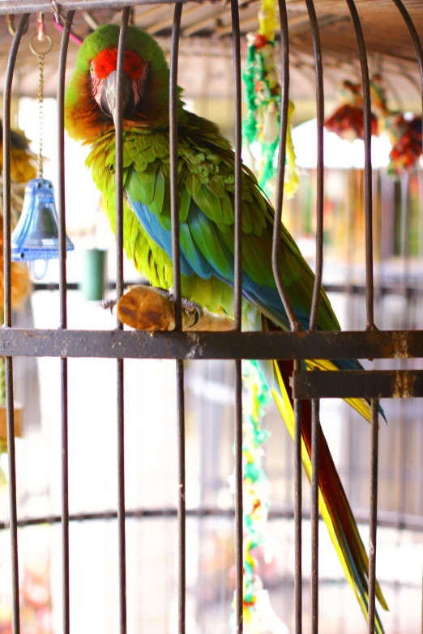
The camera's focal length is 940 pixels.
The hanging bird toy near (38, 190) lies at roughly 101 cm from the camera.
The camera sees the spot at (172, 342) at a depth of 82 cm.
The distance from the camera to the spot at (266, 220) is 96 cm.
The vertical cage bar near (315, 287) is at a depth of 83 cm.
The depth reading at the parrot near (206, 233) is 93 cm.
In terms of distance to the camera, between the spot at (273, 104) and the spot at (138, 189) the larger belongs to the spot at (273, 104).
